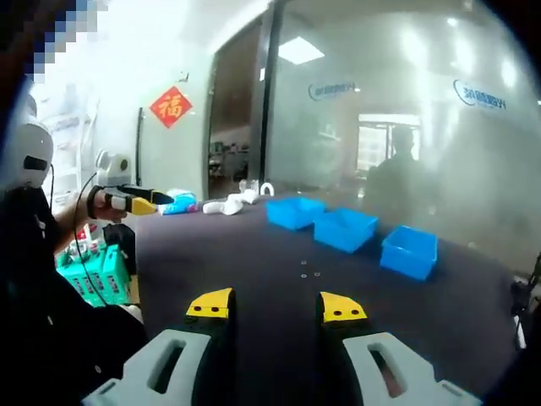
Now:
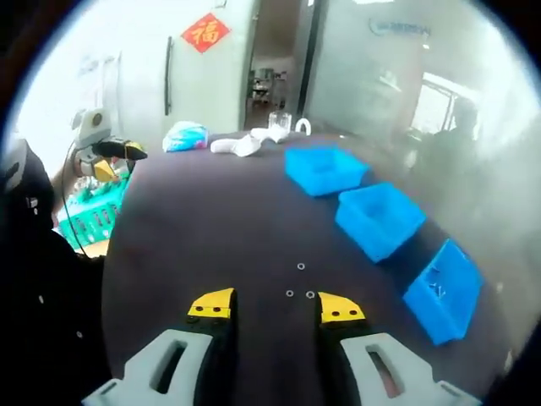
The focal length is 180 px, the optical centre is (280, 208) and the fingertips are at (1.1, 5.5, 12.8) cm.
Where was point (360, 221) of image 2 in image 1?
[331, 231]
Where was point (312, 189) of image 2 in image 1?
[293, 224]
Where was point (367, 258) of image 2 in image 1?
[345, 253]
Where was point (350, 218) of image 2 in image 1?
[324, 232]
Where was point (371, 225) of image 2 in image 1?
[340, 228]
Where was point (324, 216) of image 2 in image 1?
[306, 239]
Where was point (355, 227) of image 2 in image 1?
[329, 235]
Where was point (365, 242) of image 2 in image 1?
[340, 242]
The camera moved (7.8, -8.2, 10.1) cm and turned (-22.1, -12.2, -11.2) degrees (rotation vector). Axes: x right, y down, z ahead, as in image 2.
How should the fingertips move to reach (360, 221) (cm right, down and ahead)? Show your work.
Match in image 1: (331, 231)
Lens distortion: small
Without the rotation = (331, 231) rotated by (22.1, 12.2, 11.2) degrees = (378, 174)
Shift in y = 174 − 221 = -47 px
Pixels from centre = 174 − 208 = -34 px
Depth = (focal length × move down − pixels from centre × move ahead) / shift = (180 × (-8.2) − (-34) × 10.1) / (-47) = (-1476 − (-343.4)) / (-47) = -1132.6 / (-47) = 24.1 cm
Right of the camera ≈ 11.6 cm
Down from the camera ≈ 1.9 cm
Offset = (right, down, depth) − fingertips = (11.6, 1.9, 24.1) − (1.1, 5.5, 12.8) = (10.5, -3.6, 11.3) cm
If I closed now, would that point be between the fingertips? no
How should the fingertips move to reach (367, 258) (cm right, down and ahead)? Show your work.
Match in image 1: (345, 253)
Lens distortion: large, but it mostly cancels out here
Without the rotation = (345, 253) rotated by (22.1, 12.2, 11.2) degrees = (385, 200)
Shift in y = 200 − 258 = -58 px
Pixels from centre = 200 − 208 = -8 px
Depth = (focal length × move down − pixels from centre × move ahead) / shift = (180 × (-8.2) − (-8) × 10.1) / (-58) = (-1476 − (-80.8)) / (-58) = -1395.2 / (-58) = 24.1 cm
Right of the camera ≈ 13.1 cm
Down from the camera ≈ 7.5 cm
Offset = (right, down, depth) − fingertips = (13.1, 7.5, 24.1) − (1.1, 5.5, 12.8) = (12.0, 2.0, 11.3) cm
If I closed now, would that point be between the fingertips? no
